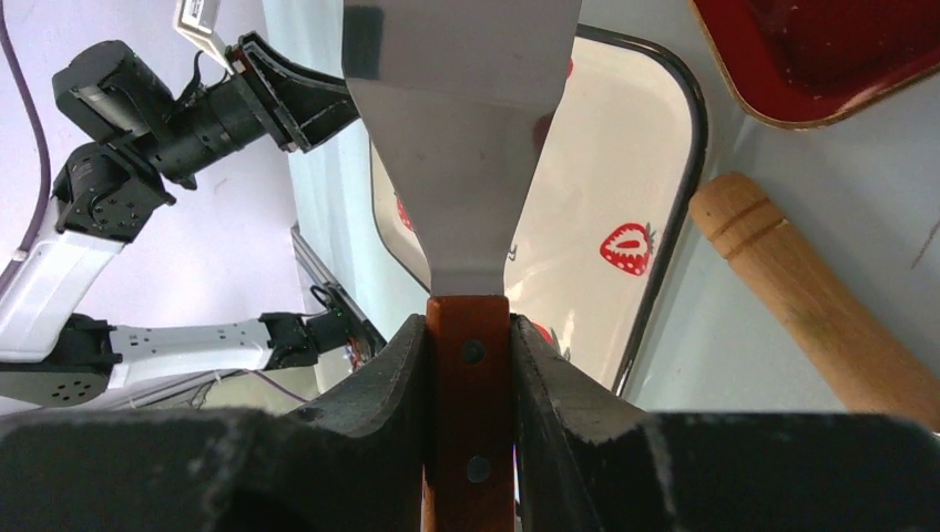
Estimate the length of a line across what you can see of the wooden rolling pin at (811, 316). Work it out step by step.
Actual size ≈ 2.6 cm
Edge pixels: (791, 335), (844, 286)
Size in pixels = √((844 − 791)² + (335 − 286)²) = 72 px
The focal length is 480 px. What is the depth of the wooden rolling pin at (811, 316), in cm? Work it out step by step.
Depth = focal length × actual size / size in pixels = 480 × 2.6 / 72 = 17.3 cm
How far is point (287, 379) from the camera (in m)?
1.00
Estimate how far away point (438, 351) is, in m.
0.12
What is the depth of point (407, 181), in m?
0.12
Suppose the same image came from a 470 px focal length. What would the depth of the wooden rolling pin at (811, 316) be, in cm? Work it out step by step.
Depth = focal length × actual size / size in pixels = 470 × 2.6 / 72 = 17.0 cm
